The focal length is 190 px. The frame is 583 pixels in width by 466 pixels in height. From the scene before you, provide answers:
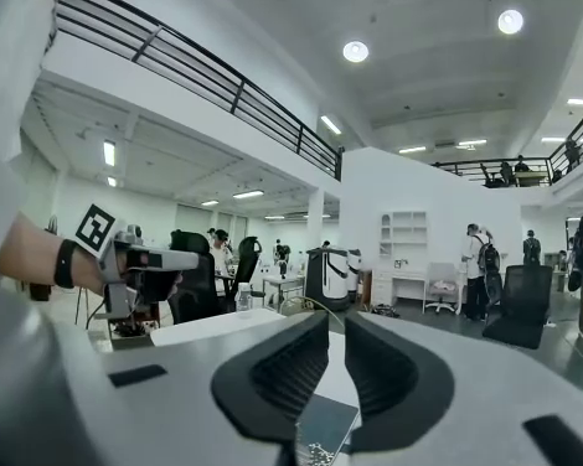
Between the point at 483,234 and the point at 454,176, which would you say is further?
the point at 454,176

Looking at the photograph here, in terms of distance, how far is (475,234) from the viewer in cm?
214.1

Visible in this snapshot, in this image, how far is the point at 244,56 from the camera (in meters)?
2.723

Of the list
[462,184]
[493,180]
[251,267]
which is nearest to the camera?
[251,267]

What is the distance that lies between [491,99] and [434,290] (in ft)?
20.606

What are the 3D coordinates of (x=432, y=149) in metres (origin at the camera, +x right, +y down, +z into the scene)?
(6.001, -3.660, 6.100)

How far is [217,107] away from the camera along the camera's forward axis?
226.3cm

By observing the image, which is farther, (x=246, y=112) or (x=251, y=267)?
(x=246, y=112)

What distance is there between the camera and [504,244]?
209.4cm

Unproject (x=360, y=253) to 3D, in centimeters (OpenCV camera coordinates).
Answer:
(150.3, 47.2, 390.7)

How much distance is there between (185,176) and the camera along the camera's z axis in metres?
4.589

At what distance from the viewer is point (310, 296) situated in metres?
3.325

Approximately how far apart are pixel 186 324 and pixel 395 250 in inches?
146.57

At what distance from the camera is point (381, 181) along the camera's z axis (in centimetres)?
386.3

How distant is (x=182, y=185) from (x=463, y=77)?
345.09 inches

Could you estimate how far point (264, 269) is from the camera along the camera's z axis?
6.873 m

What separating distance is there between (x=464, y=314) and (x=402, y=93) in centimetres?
632.5
